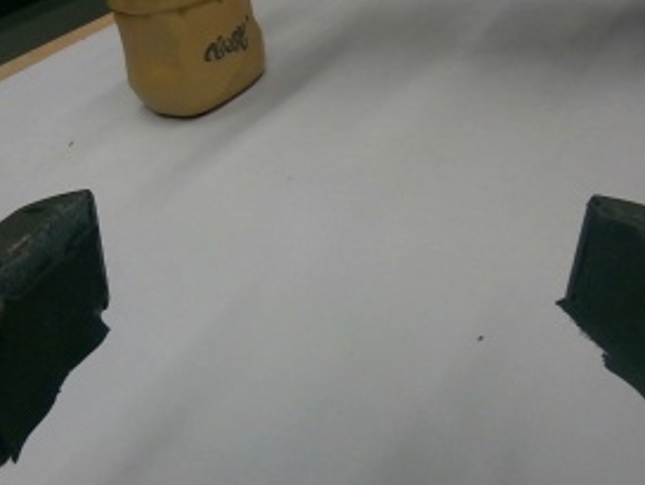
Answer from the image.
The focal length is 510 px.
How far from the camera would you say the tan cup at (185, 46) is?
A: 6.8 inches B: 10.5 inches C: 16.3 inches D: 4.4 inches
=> B
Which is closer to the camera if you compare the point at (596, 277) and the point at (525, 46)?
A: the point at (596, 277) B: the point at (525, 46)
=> A
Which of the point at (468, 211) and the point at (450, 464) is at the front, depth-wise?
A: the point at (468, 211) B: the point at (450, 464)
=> B
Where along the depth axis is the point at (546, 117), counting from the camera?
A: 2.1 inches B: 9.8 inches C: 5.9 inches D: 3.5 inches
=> B
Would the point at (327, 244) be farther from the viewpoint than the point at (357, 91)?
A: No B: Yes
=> A
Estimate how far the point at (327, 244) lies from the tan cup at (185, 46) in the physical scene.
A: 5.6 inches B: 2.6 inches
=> A
